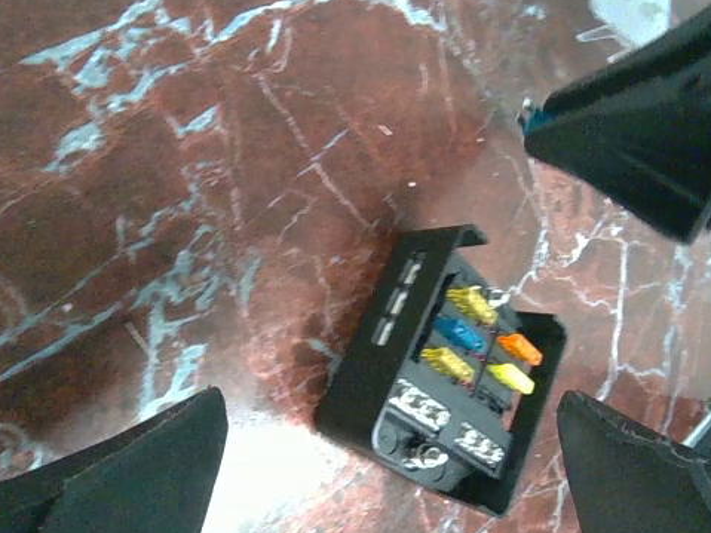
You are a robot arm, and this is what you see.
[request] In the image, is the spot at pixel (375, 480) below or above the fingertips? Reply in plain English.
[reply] The spot at pixel (375, 480) appears below the fingertips in the image.
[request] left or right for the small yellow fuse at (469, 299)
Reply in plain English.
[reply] Right, as far as I can tell.
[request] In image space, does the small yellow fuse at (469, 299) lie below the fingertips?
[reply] No.
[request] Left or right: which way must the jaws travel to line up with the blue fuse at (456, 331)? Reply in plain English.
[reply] Looks like right.
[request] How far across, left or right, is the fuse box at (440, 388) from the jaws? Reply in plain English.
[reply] Approximately 2.3 cm to the right.
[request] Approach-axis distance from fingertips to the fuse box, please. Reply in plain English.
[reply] 3.6 cm along the approach axis.
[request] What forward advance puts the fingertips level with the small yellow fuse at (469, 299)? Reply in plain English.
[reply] Around 6.0 cm forward.
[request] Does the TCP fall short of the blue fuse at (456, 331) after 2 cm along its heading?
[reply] yes
